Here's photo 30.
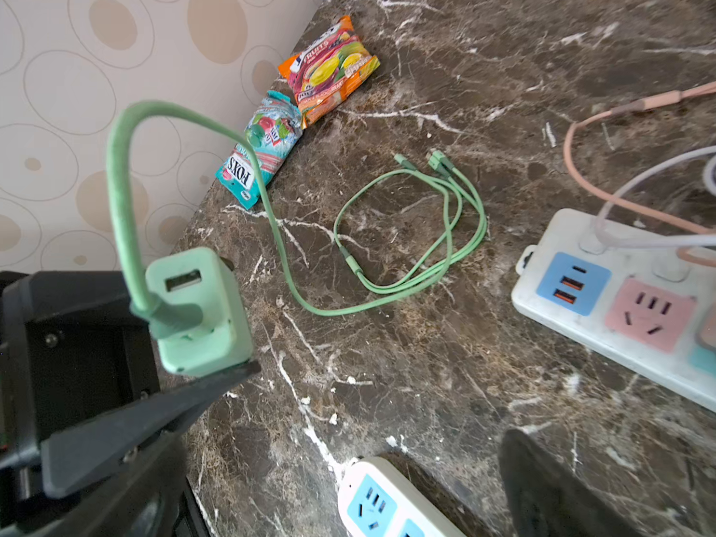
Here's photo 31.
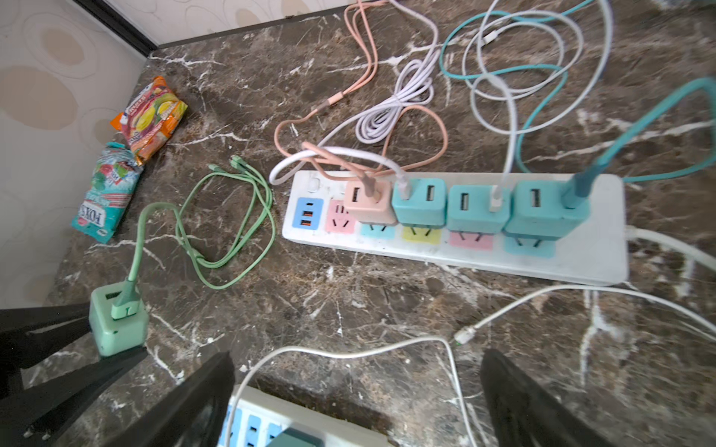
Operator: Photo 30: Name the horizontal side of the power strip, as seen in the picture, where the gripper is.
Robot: left
